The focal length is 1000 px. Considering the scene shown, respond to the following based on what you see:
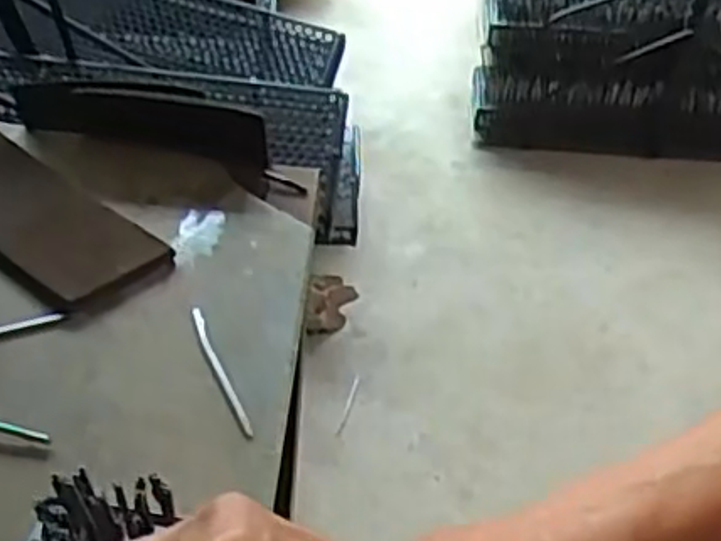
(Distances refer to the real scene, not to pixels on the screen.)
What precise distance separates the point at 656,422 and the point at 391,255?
430 millimetres

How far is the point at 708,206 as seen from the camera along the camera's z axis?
1600 mm

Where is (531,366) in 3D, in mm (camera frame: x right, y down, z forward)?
(221, 124, 1306)

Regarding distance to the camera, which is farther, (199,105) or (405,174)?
(405,174)

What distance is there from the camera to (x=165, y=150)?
2.419 ft

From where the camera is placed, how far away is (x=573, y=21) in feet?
5.003

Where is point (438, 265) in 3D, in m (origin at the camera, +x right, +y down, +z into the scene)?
(0.111, -0.007, 1.422)

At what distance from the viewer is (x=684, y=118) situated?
159.2cm

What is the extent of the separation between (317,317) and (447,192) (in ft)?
1.151

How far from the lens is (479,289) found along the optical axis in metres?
1.399

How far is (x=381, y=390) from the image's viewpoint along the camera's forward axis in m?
1.250

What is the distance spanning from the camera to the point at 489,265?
4.662 feet

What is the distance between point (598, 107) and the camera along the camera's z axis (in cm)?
160.2

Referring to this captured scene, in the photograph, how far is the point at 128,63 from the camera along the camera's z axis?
0.995m

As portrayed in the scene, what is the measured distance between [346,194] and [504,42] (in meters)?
0.450

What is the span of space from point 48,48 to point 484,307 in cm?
68.2

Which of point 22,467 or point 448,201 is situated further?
point 448,201

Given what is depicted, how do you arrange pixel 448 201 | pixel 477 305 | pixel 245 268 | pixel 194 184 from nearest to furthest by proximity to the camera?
pixel 245 268, pixel 194 184, pixel 477 305, pixel 448 201

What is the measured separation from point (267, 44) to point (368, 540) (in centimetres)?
56.4

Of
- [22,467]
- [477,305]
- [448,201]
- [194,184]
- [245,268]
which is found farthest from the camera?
[448,201]

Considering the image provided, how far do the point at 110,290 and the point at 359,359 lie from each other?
679mm

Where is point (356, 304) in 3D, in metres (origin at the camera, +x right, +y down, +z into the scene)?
(-0.006, 0.046, 1.365)

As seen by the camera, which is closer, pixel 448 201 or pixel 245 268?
pixel 245 268
